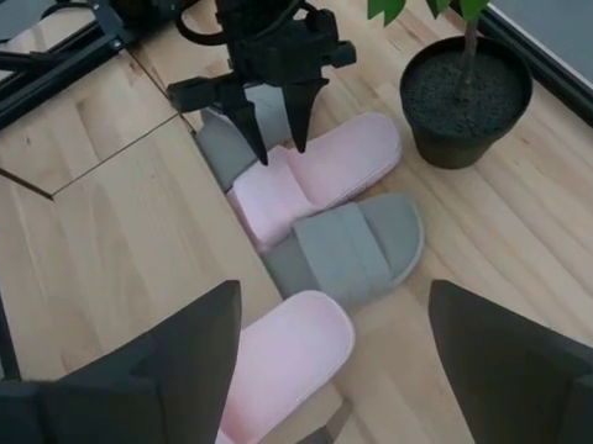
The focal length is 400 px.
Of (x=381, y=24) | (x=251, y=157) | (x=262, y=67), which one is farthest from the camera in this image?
(x=381, y=24)

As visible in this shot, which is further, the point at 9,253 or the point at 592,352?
the point at 9,253

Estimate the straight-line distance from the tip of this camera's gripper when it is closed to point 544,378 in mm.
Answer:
53

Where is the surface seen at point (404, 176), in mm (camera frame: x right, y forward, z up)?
(129, 473, 53)

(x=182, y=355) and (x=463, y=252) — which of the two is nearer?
(x=182, y=355)

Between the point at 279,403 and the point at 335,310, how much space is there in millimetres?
94

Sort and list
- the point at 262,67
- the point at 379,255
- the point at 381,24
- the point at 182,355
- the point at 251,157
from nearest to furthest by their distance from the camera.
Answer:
the point at 182,355
the point at 262,67
the point at 379,255
the point at 251,157
the point at 381,24

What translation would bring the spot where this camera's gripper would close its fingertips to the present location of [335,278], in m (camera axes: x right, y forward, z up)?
(0.025, 0.279, -0.035)

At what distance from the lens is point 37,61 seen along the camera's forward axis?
618 millimetres

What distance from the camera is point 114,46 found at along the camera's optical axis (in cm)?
64.7

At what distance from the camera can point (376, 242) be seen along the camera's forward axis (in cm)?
40.3

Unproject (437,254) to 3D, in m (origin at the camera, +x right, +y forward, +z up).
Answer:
(0.155, 0.434, -0.036)

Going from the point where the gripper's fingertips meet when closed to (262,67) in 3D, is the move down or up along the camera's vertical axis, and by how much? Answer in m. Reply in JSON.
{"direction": "up", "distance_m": 0.152}

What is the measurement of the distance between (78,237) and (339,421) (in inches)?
14.60

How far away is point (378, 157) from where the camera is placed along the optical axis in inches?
17.80

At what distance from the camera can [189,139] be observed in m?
0.505

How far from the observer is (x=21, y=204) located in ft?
1.946

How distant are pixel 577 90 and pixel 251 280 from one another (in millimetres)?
425

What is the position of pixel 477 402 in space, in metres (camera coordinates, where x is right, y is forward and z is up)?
(0.038, 0.082, -0.038)

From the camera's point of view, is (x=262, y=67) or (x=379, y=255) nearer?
(x=262, y=67)

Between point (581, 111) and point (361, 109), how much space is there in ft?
0.821

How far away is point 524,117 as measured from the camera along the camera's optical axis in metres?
0.462

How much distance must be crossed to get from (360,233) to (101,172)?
344 millimetres

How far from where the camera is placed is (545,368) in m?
0.063

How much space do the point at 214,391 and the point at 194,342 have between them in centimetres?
1.7

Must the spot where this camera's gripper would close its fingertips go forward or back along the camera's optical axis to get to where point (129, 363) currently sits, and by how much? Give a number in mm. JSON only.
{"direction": "back", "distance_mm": 47}

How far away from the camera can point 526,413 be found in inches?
2.67
